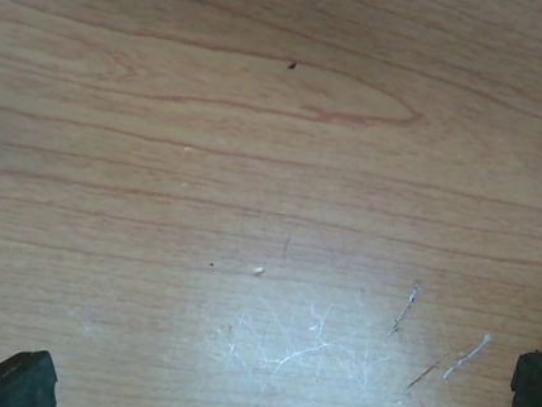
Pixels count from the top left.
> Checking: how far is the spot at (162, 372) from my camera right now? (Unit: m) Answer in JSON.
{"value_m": 0.149}
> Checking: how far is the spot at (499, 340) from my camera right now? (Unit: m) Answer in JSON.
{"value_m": 0.159}
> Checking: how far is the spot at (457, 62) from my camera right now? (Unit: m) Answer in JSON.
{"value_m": 0.128}
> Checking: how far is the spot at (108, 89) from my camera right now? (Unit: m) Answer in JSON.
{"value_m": 0.122}
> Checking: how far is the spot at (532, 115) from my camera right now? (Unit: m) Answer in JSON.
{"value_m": 0.135}
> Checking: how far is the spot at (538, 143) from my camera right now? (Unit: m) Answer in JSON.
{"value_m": 0.138}
